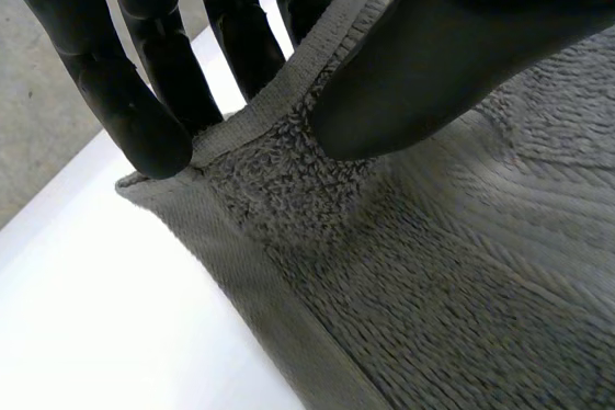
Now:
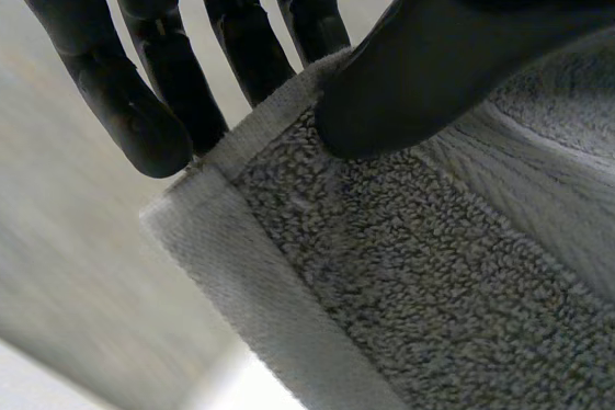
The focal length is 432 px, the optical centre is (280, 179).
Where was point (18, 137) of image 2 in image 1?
out of view
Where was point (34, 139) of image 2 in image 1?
out of view
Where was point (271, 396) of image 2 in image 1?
out of view
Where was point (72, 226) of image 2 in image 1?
out of view
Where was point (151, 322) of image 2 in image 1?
out of view
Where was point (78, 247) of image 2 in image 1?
out of view
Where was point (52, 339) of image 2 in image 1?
out of view
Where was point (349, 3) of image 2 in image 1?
out of view
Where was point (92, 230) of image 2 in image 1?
out of view
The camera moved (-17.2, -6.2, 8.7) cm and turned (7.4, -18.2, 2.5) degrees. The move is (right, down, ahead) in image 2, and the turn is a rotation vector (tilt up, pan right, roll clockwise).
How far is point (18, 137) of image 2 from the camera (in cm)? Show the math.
In image 1: out of view, so can't triangulate
Depth ≈ 49.6 cm
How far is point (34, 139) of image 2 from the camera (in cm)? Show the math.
In image 1: out of view, so can't triangulate
Depth ≈ 50.0 cm
